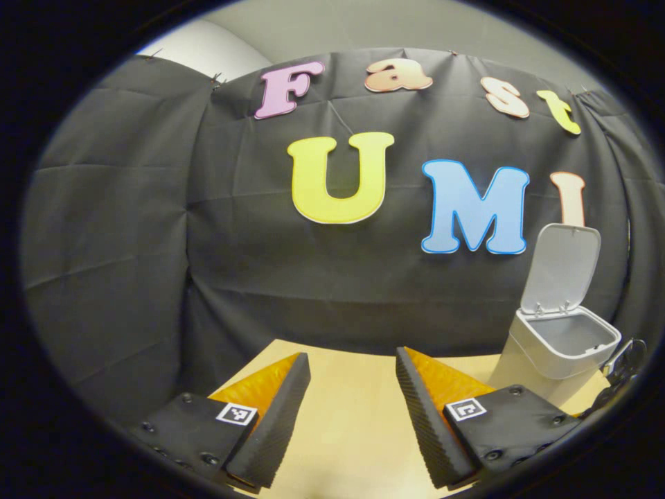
Q1. Which is nearest the camera out of the surface at (511,233) and the surface at (505,384)? Reply in plain English.
A1. The surface at (505,384), by the look of it.

Q2. Camera distance of the surface at (287,234)? Reply in plain English.
A2. 78.6 centimeters.

Q3. Going by depth from the camera, is the surface at (422,251) the nearer one relative to the surface at (252,139)?
A3. yes

Q4. What distance is the surface at (515,138) from the camera at? Reply in plain English.
A4. It's about 52.9 centimeters away.

Q5. So how far away from us is the surface at (364,230) in this picture? Reply in plain English.
A5. Looks like 71.6 centimeters.

Q6. Can you estimate how far the surface at (364,230) is from the surface at (505,384)? Reply in plain English.
A6. My estimate is 64.1 centimeters.

